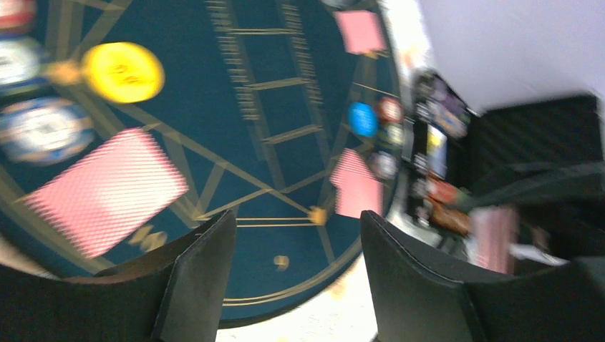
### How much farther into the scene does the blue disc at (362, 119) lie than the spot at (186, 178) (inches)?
7.0

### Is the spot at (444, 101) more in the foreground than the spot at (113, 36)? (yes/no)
no

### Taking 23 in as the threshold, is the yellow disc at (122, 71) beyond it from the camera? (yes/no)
no

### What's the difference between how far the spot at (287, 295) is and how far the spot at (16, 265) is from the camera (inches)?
5.6

